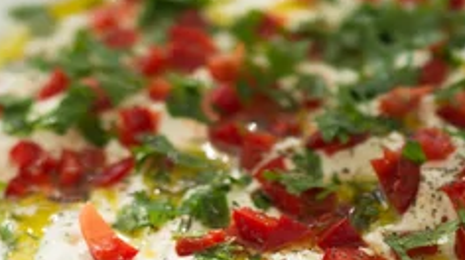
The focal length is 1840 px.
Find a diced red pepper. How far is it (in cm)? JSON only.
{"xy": [268, 231], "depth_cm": 51.9}
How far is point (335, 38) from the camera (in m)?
0.619
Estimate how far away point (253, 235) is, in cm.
52.1
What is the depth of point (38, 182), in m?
0.557
